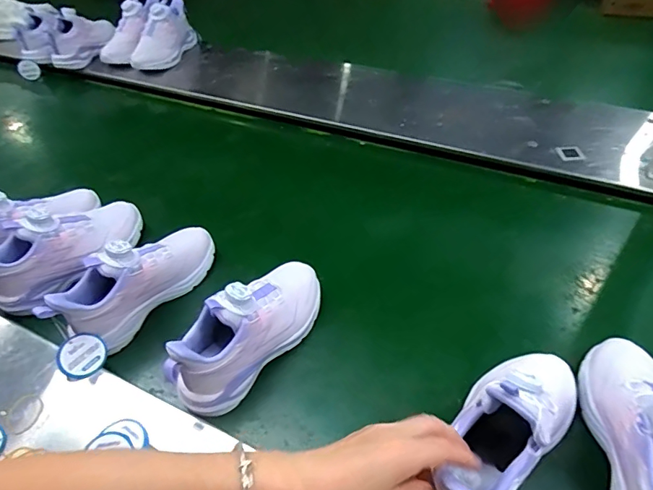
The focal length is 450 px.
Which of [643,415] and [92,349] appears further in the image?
[92,349]

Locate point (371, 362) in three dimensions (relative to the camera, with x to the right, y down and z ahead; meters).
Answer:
(0.054, 0.140, 0.534)

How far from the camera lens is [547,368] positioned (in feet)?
1.534

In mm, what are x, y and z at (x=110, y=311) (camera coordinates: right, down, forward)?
(-253, 77, 524)

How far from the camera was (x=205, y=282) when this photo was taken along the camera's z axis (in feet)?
2.104

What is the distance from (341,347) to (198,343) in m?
0.169

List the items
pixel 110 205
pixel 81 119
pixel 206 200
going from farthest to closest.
pixel 81 119
pixel 206 200
pixel 110 205

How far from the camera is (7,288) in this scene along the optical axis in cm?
57.0

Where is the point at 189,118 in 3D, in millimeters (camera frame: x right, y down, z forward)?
(-286, -263, 936)

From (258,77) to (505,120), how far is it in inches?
22.05

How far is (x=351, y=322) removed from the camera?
1.865 ft

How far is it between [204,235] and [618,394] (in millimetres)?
533

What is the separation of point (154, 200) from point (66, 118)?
1.531 feet

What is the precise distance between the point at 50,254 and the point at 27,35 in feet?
2.443

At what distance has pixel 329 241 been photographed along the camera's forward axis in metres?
0.737

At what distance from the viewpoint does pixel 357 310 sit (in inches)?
22.78

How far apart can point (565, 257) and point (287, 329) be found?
408 mm

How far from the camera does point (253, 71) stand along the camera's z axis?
105.1 cm

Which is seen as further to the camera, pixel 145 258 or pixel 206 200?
pixel 206 200

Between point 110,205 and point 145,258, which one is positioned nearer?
point 145,258

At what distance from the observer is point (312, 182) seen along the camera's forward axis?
0.799 metres

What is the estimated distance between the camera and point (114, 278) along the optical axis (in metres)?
0.525

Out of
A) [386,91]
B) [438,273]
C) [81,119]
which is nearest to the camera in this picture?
[438,273]
